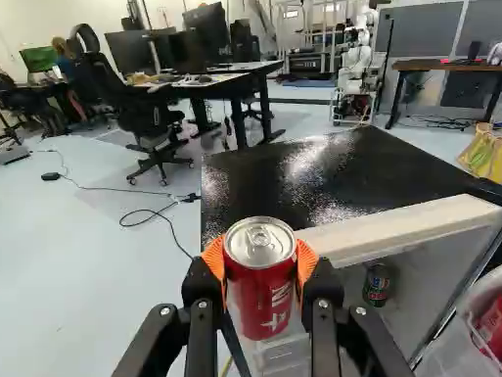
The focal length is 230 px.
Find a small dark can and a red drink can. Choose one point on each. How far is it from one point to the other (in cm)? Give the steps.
Small dark can: pixel (377, 282), depth ~ 57.5 cm
Red drink can: pixel (259, 243), depth ~ 17.3 cm
Offset across the image ~ 32.4 cm
Depth offset = 57.5 - 17.3 = 40.2 cm
Total distance = sqrt(offset across the image**2 + depth offset**2) = sqrt(32.4**2 + 40.2**2) = 51.6 cm
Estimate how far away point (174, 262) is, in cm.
135.4
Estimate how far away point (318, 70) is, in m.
5.49
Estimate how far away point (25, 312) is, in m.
1.17
